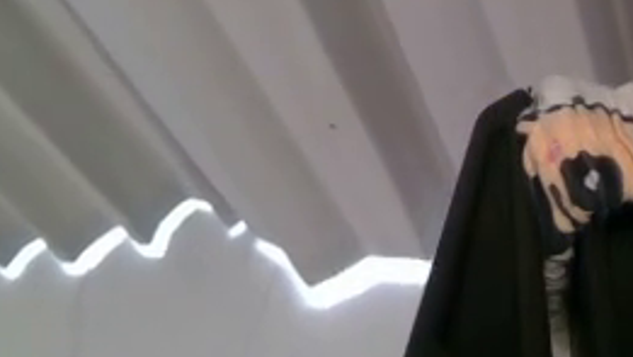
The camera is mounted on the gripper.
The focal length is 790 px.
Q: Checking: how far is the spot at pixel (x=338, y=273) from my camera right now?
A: Estimated at 159 cm.
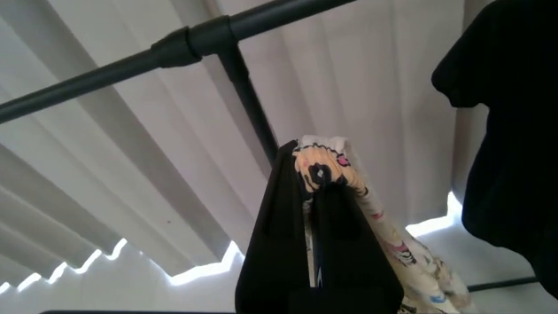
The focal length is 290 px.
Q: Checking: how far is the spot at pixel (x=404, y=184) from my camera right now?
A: Estimated at 106 cm.
